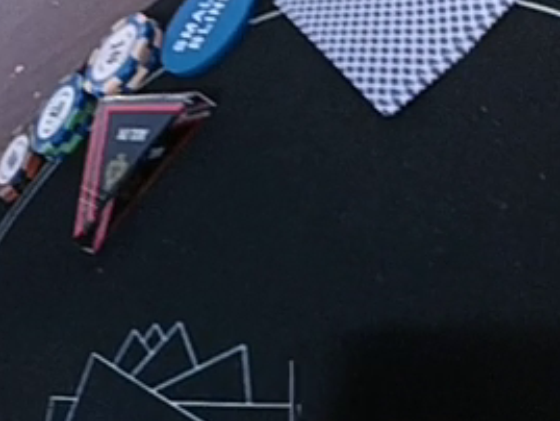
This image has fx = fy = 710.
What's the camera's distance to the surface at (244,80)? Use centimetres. 23.3 centimetres
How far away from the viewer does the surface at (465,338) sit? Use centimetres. 14.1 centimetres
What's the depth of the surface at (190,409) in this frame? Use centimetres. 18.5 centimetres
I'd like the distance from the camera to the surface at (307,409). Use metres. 0.159 metres
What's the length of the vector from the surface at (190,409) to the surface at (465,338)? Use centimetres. 8.1 centimetres
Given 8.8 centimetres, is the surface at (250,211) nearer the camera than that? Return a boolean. false
